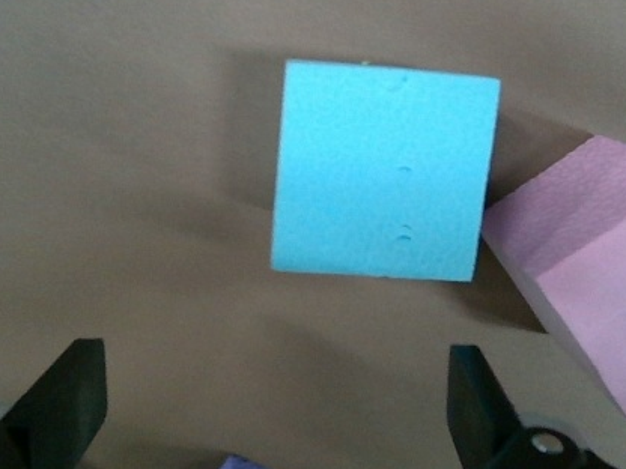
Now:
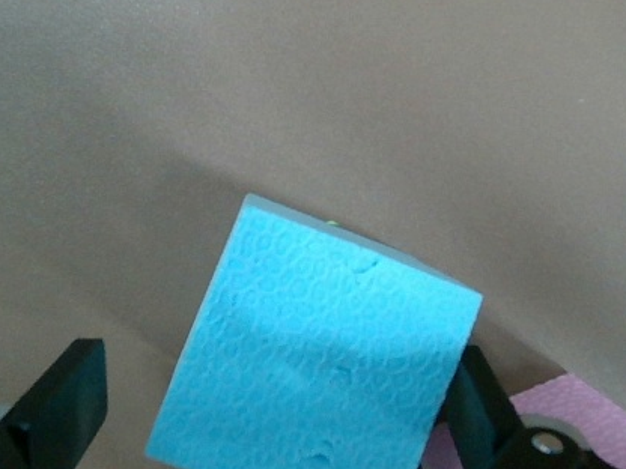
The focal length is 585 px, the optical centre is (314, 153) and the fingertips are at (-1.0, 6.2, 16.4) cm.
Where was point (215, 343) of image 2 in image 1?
[299, 175]
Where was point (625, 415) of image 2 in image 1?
out of view
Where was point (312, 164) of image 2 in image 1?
[327, 18]
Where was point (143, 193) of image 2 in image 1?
[193, 85]
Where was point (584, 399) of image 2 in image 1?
[610, 150]
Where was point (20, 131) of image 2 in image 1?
[72, 61]
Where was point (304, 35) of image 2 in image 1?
out of view
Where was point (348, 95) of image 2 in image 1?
out of view
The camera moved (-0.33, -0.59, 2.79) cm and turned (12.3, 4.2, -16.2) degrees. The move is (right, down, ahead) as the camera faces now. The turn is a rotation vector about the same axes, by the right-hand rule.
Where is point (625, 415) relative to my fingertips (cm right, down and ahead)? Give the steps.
In image 1: out of view, so can't triangulate
Estimated depth: about 17.2 cm
Right of the camera = (x - centre x) * depth / focal length = (625 - 314) * 17.2 / 585 = 9.1 cm
Down from the camera = (y - centre y) * depth / focal length = (415 - 153) * 17.2 / 585 = 7.7 cm
Offset = (right, down, depth) - fingertips = (9.1, 7.7, 17.2) - (-1.0, 6.2, 16.4) = (10.1, 1.5, 0.8) cm
Would closing now pinch that exact spot? no
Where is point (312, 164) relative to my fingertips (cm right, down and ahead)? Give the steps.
In image 1: (327, 18)
Lens distortion: small
Without the rotation = (327, 18) rotated by (-12.3, -4.2, 16.2) degrees = (304, 147)
Shift in y = 147 - 164 = -17 px
Pixels from centre = 147 - 153 = -6 px
Depth = (focal length * move down - pixels from centre * move ahead) / shift = (585 * (-0.59) - (-6) * 2.79) / (-17) = (-345.15 - (-16.74)) / (-17) = -328.41 / (-17) = 19.3 cm
Right of the camera = (x - centre x) * depth / focal length = (312 - 314) * 19.3 / 585 = -0.1 cm
Down from the camera = (y - centre y) * depth / focal length = (164 - 153) * 19.3 / 585 = 0.4 cm
Offset = (right, down, depth) - fingertips = (-0.1, 0.4, 19.3) - (-1.0, 6.2, 16.4) = (0.9, -5.8, 2.9) cm
Would closing now pinch that exact spot? no
